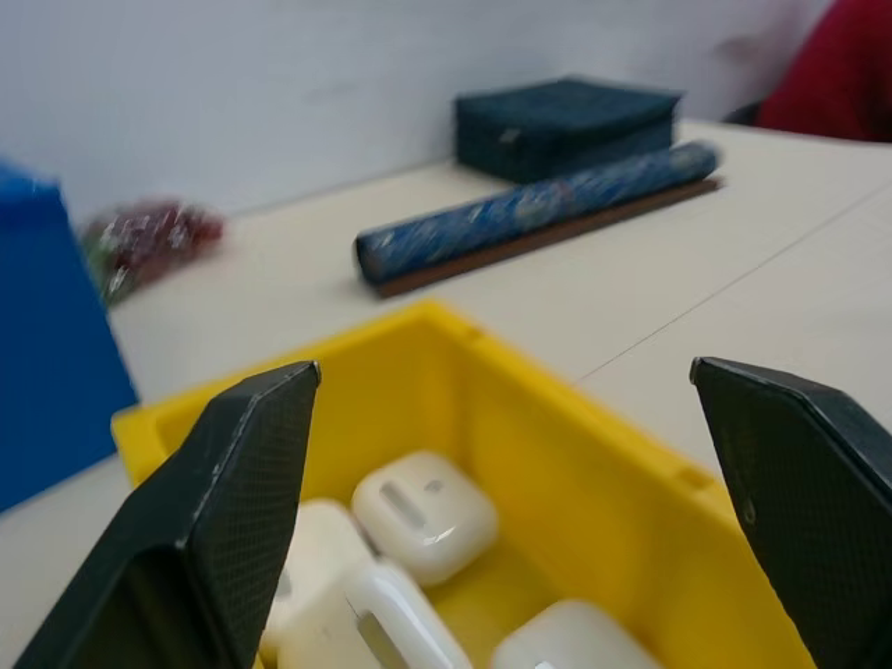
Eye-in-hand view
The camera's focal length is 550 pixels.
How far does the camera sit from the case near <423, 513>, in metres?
0.21 m.
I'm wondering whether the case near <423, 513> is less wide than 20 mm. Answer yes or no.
No.
